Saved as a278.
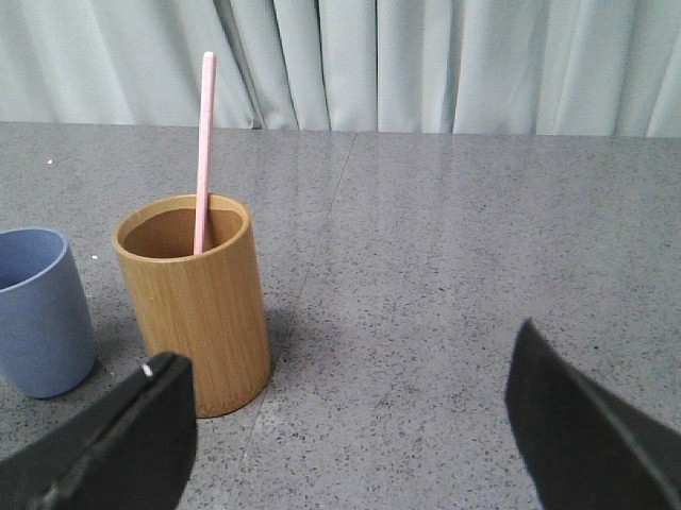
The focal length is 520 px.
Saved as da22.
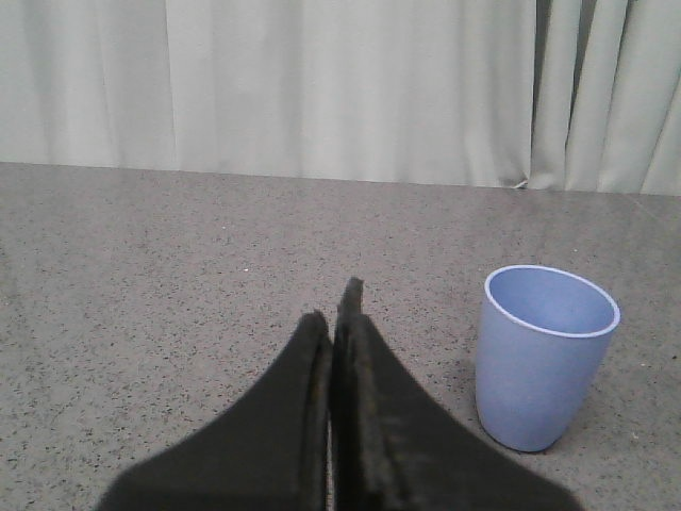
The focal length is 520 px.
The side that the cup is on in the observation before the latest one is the left.
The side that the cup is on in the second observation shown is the right.
